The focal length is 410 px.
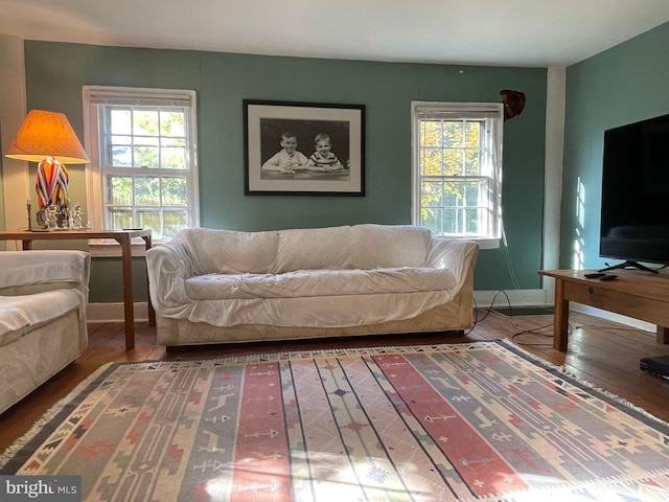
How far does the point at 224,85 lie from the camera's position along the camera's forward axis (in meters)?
3.43

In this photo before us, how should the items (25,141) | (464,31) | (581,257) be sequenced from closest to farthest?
(25,141) → (464,31) → (581,257)

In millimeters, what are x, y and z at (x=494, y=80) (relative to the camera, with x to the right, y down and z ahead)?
(1491, -1588, 3793)

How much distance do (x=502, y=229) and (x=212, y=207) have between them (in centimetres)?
266

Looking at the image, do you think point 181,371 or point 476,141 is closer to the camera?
point 181,371

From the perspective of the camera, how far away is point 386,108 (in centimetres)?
367

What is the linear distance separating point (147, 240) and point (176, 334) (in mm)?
965

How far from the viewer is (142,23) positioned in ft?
9.50

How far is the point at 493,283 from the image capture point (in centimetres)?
388

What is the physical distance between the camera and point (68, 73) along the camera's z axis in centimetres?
323

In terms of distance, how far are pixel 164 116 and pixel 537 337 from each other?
3386mm

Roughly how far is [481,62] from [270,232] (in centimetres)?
244

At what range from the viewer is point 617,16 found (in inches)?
111

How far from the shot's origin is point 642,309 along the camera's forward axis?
2.07 metres

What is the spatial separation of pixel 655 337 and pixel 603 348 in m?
0.54

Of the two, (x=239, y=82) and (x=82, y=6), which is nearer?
(x=82, y=6)

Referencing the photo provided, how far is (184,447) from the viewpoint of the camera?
1.48 m

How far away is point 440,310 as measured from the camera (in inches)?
110

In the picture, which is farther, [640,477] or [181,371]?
[181,371]

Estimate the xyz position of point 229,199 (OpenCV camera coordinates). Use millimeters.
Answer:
(-902, -444, 3504)

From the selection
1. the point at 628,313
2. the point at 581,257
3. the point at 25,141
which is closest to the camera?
the point at 628,313

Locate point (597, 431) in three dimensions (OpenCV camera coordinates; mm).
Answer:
(1016, 697, 1578)

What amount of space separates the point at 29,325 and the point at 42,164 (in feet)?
4.71
